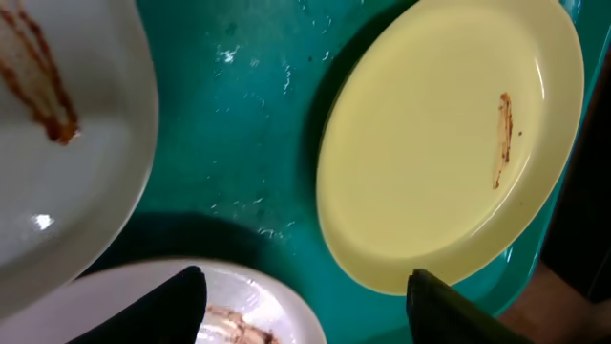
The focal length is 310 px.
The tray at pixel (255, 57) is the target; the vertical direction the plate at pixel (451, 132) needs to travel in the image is up.
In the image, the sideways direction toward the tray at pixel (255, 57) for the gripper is left.
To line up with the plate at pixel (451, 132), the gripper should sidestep right.
